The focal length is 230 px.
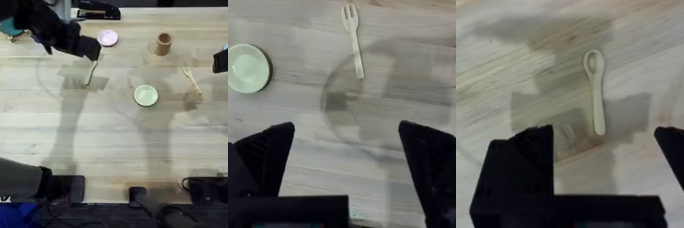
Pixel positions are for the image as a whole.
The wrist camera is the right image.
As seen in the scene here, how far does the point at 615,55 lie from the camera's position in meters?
0.30

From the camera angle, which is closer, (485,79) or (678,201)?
(485,79)

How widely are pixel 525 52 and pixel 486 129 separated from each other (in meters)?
0.11

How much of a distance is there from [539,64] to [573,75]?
4.4cm

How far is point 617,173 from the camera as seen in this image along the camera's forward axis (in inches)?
13.09

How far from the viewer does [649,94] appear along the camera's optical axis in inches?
12.42

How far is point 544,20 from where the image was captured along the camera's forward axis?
0.921 feet

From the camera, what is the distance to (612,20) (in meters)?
0.29

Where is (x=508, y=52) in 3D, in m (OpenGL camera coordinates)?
(-0.076, 0.077, -0.282)

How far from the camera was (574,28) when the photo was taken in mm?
287

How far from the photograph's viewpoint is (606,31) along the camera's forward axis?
29.3 cm

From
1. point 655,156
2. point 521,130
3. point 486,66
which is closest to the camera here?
point 486,66

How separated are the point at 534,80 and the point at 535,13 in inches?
3.19

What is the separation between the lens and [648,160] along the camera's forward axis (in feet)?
1.10

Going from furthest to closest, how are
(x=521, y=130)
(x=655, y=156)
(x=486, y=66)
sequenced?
(x=655, y=156), (x=521, y=130), (x=486, y=66)

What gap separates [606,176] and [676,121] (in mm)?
122

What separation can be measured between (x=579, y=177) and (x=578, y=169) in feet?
0.04

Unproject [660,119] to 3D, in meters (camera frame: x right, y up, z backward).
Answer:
(0.123, -0.008, -0.324)

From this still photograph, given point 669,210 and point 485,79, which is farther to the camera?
point 669,210

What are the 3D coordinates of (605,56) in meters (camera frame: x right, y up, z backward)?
(0.045, 0.073, -0.299)

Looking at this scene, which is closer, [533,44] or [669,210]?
[533,44]

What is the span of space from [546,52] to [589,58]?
2.17 inches

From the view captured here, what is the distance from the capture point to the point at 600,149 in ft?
1.06
